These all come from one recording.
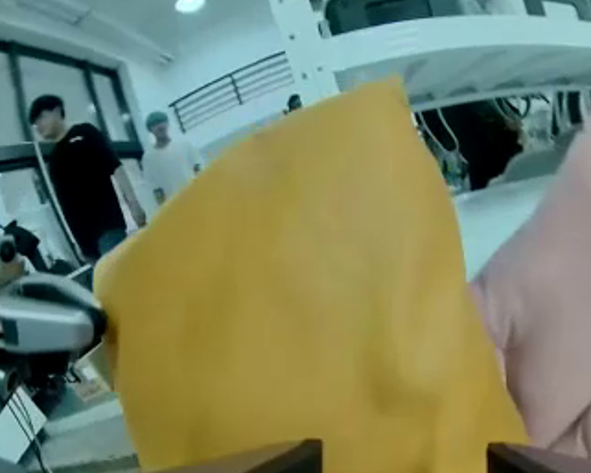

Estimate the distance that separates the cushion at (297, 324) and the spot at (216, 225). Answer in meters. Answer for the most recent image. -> 0.094 m
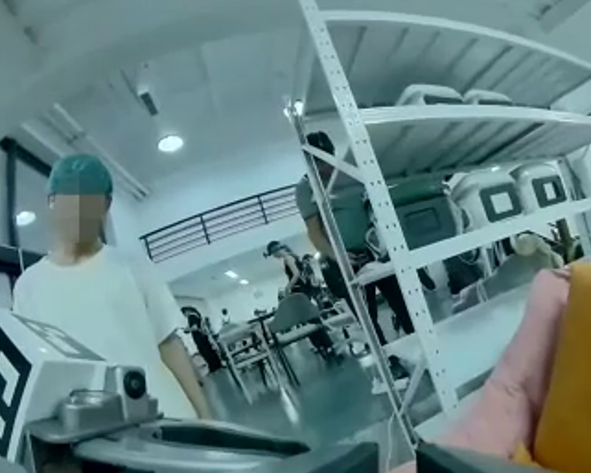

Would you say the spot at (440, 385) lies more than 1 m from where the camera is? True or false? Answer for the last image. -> False
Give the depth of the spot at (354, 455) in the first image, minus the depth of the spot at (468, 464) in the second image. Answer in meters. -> 0.074 m
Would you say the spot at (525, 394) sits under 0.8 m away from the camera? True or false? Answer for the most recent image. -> True
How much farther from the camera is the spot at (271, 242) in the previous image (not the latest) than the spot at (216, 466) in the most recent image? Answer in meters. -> 0.099 m
